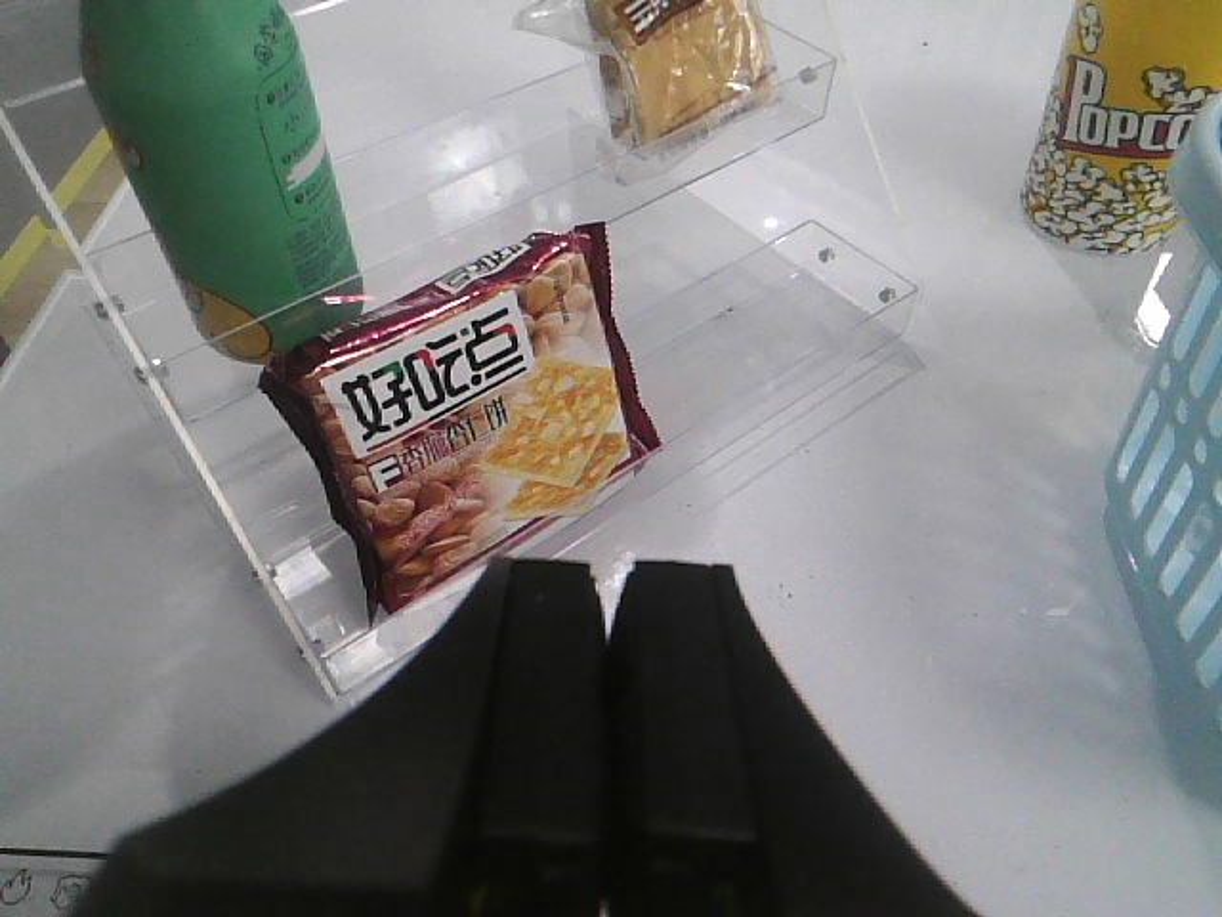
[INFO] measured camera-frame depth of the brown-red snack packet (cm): 36
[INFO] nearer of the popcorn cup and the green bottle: green bottle
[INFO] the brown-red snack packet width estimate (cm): 14
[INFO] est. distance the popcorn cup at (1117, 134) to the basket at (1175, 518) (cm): 24
